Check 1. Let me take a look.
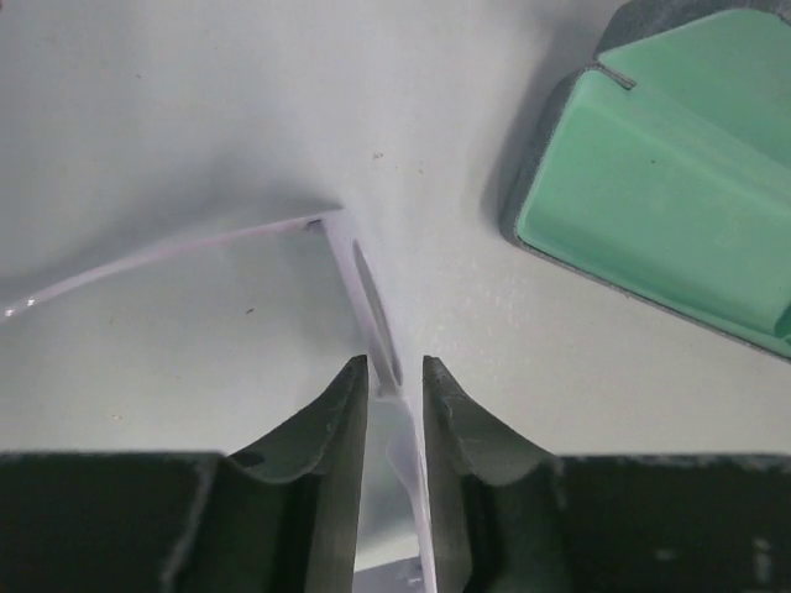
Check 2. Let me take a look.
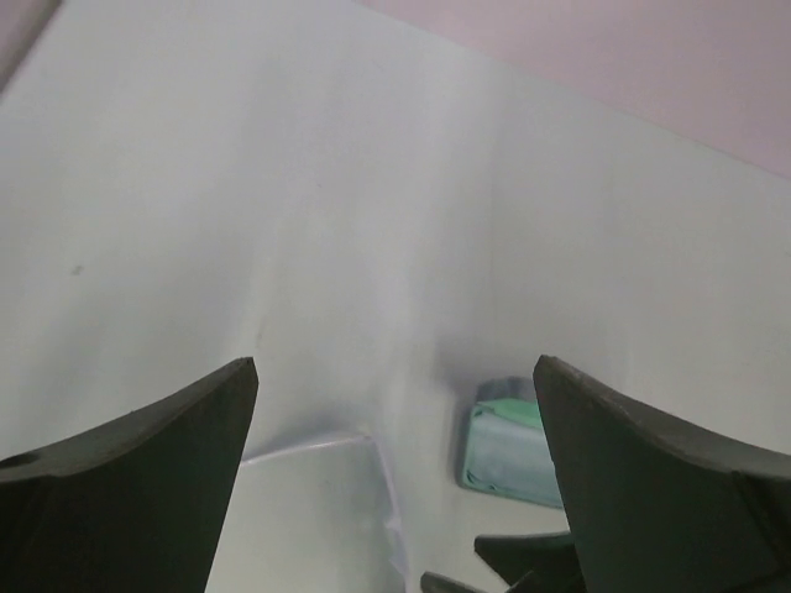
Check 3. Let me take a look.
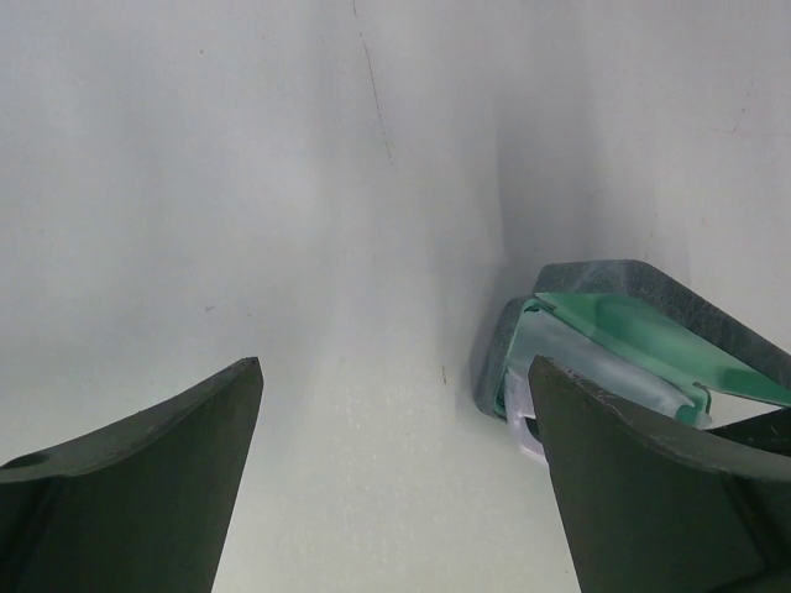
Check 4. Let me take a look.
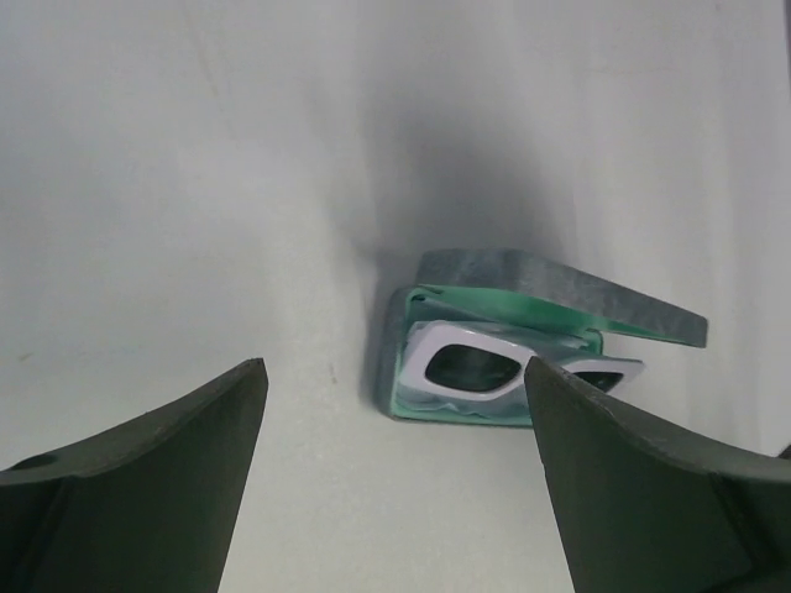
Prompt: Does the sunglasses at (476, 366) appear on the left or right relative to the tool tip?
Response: right

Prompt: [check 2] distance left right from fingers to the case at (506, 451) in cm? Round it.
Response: right by 9 cm

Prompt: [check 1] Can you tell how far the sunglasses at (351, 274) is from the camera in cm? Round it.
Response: 17 cm

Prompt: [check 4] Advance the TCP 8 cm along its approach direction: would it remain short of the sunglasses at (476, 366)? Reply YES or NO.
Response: NO

